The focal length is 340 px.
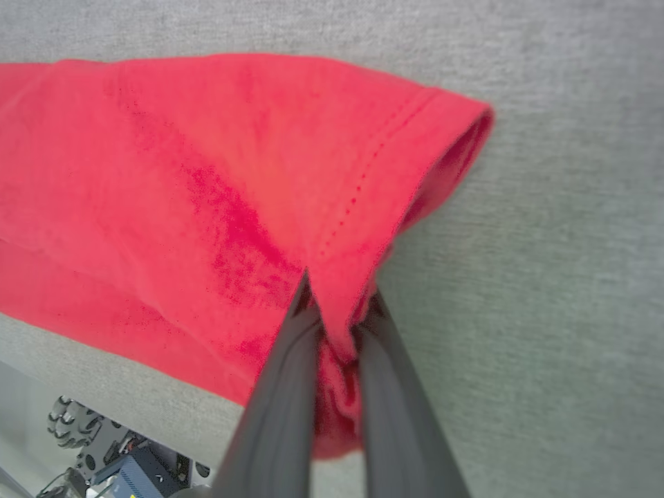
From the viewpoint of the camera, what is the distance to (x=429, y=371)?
0.383ft

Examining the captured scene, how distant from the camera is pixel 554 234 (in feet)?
0.322

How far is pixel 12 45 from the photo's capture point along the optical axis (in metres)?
0.181

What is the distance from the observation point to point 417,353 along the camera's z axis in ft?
0.384

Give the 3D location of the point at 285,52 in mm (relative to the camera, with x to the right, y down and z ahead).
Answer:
(-17, -71, 120)

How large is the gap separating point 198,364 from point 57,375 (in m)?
0.131

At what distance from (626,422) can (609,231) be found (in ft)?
0.193

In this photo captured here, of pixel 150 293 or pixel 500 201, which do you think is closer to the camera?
pixel 500 201

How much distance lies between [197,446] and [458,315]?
151 mm

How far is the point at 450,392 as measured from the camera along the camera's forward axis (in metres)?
0.115

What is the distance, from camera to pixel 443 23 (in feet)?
0.334

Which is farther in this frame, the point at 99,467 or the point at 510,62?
the point at 99,467

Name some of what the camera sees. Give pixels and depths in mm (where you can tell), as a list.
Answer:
- garment (168, 173): 134 mm
- stitched hem (375, 173)

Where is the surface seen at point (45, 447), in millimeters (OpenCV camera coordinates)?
(-710, 492, 799)

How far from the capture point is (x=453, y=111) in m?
0.090

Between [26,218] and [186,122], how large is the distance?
11.1 centimetres

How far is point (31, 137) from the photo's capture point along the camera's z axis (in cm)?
16.3

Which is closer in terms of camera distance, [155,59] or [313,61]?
[313,61]
